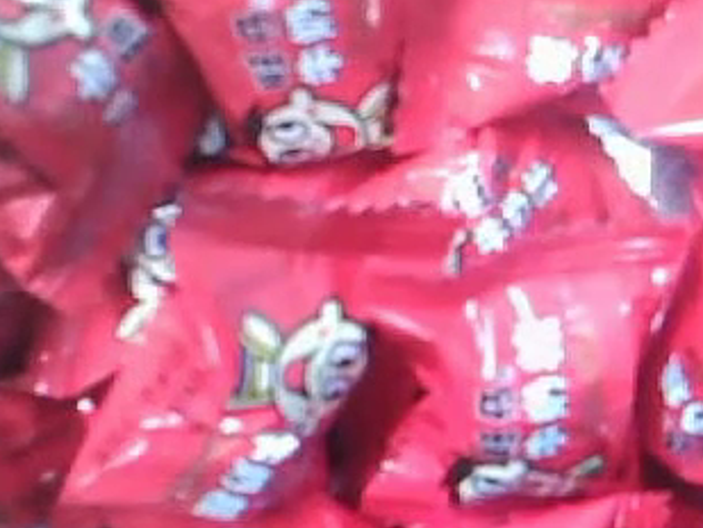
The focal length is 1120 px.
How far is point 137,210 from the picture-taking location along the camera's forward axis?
0.356ft

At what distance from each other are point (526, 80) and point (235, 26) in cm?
2.9

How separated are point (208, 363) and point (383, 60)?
0.03 meters

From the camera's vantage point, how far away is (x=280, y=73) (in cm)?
10.9

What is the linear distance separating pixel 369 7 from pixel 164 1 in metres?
0.02

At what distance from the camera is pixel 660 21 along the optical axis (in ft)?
0.36

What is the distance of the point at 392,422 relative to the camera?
11.1 cm

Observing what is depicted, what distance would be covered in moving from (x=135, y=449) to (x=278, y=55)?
0.129ft

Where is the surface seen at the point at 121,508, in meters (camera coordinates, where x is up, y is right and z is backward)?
(-0.023, -0.021, -0.107)

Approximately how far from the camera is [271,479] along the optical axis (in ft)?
0.35

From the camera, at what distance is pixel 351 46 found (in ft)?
0.35

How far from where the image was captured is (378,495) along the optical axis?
11.0cm

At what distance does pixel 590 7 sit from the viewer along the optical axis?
0.363 ft

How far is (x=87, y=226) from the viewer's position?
4.19 inches

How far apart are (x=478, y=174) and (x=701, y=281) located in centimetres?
2.5

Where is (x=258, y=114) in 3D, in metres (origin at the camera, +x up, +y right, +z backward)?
(0.015, -0.009, -0.112)

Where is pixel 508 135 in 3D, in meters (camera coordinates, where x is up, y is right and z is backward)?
(0.013, 0.016, -0.115)

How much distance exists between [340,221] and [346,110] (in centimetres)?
1.2
